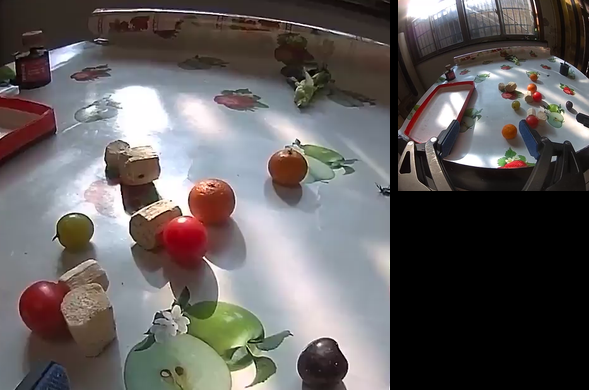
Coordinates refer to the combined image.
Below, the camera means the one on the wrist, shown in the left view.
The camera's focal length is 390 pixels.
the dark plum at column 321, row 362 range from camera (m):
0.196
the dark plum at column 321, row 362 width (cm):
2.6
